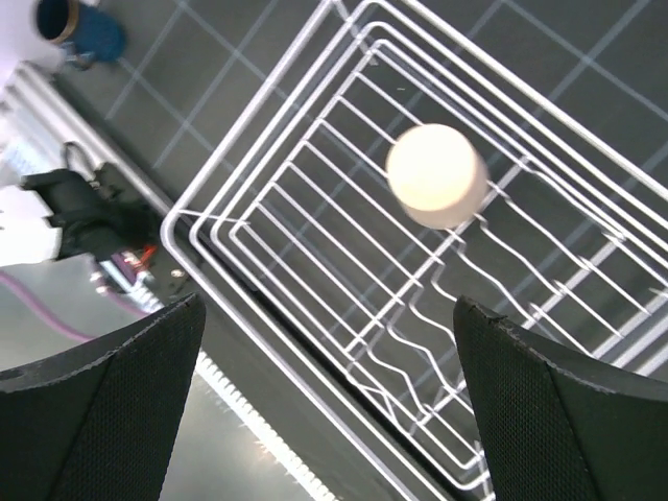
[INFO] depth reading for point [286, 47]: 471mm
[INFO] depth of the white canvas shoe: not in frame
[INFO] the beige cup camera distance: 281mm
